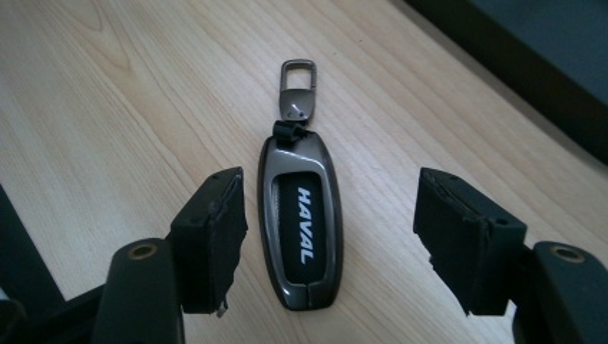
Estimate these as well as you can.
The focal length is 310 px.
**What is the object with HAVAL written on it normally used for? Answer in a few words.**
Locking, unlocking or starting a car

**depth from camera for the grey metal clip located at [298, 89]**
0.179 m

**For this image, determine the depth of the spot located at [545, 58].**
0.154 m

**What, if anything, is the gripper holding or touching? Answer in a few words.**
Nothing

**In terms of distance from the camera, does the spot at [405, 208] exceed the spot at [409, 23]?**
no

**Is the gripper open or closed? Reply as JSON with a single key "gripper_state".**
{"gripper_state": "open"}

